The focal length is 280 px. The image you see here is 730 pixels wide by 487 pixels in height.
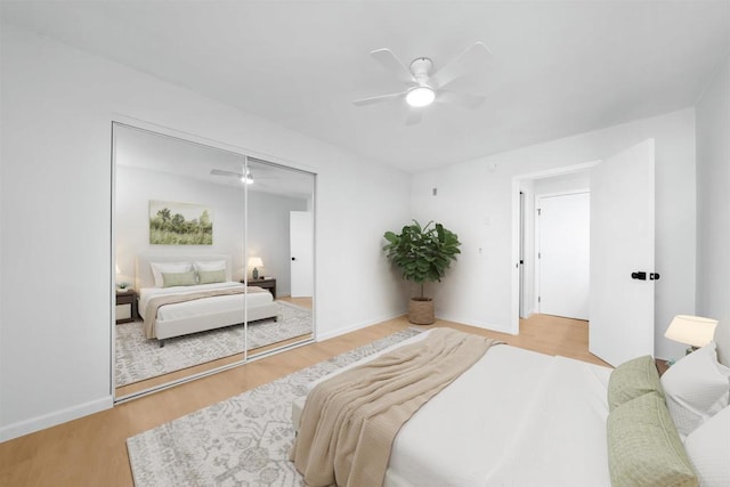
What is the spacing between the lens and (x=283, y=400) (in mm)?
2215

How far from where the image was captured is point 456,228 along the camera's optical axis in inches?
178

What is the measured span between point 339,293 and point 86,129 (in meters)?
2.92

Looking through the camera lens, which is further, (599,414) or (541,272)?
(541,272)

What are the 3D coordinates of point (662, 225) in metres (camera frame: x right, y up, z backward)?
(3.05, 0.19, -2.86)

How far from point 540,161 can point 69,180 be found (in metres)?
4.73

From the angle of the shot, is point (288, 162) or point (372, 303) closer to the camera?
point (288, 162)

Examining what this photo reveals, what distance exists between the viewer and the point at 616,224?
284cm

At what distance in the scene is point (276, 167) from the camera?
3229 millimetres

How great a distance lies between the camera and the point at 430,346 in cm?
207

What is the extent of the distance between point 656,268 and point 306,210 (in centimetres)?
388

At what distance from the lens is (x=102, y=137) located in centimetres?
209

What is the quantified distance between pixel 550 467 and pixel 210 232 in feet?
9.70

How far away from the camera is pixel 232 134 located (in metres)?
2.79

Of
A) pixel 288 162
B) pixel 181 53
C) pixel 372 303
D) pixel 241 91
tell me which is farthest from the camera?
pixel 372 303

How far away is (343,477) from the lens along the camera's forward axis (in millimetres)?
1288

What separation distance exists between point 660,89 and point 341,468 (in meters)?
3.74

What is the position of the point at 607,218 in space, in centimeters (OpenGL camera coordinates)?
(258, 27, -298)

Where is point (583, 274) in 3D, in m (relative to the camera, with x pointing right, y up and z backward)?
(3.63, -0.51, -4.64)

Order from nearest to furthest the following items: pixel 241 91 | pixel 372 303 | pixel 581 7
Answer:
pixel 581 7 < pixel 241 91 < pixel 372 303

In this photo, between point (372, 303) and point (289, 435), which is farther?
point (372, 303)

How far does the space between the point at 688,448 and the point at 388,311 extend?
389 cm

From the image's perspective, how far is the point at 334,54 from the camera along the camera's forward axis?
79.1 inches
